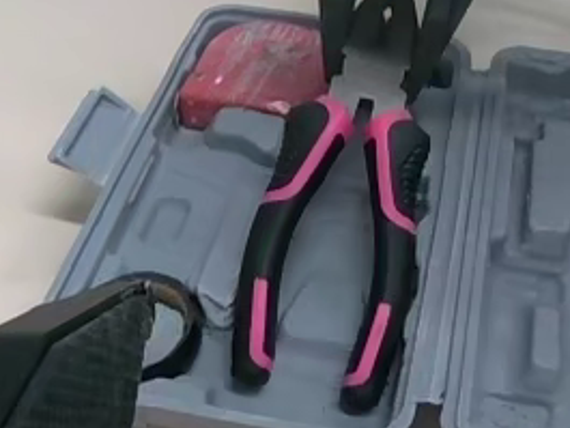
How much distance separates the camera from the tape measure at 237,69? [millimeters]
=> about 348 millimeters
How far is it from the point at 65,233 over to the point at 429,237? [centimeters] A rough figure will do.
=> about 13 centimeters
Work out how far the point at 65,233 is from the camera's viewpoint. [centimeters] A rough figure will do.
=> about 32 centimeters
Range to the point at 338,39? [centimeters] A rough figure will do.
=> about 33 centimeters
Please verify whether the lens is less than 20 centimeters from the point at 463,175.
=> no
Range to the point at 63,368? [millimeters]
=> about 78 millimeters
